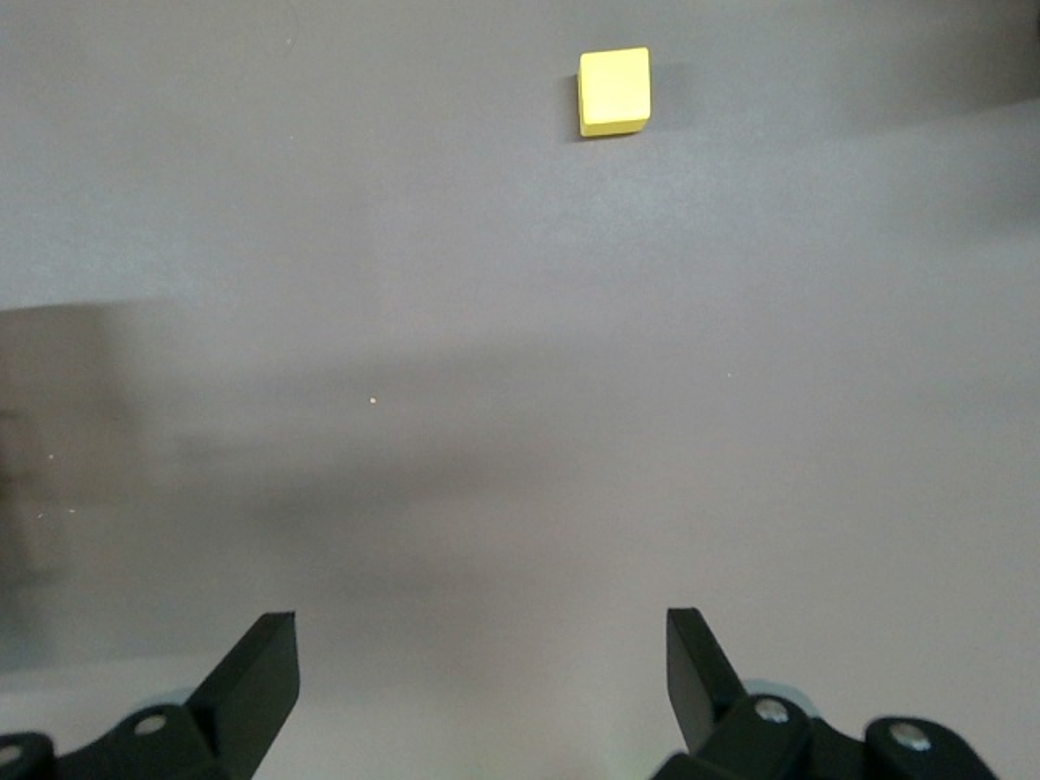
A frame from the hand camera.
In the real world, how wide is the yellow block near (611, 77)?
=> Around 5.1cm
